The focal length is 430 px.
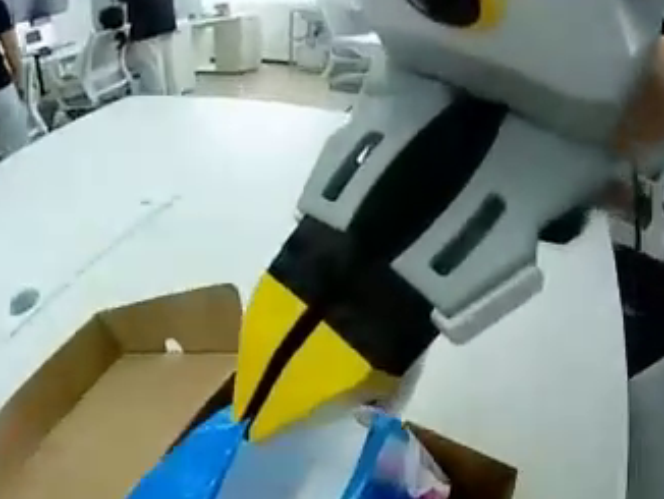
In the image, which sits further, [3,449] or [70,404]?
[70,404]

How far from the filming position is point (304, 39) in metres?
4.223

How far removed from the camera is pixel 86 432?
21.8 cm

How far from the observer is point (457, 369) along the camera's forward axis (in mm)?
328

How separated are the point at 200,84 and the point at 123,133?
11.803 feet

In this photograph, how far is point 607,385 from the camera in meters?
0.322

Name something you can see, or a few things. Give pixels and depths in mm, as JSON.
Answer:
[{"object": "table", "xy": [60, 214], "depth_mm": 526}, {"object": "soft blue-and-white plastic pack", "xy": [263, 489], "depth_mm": 117}]

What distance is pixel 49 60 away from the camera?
2605mm

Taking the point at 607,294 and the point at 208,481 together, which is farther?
the point at 607,294

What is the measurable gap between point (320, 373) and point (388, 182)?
2.29 inches

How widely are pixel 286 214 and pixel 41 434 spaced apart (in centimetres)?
35.4

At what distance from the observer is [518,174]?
0.104m

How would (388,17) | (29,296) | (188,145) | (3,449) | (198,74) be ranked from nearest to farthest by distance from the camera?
(388,17)
(3,449)
(29,296)
(188,145)
(198,74)

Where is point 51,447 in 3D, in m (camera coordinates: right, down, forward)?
(-0.190, 0.120, 0.221)

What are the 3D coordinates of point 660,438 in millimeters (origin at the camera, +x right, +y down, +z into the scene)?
(286, 139, 262)

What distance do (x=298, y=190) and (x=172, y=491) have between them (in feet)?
1.566

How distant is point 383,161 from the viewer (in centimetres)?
12.4

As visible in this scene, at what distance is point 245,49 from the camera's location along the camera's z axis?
417.2 centimetres
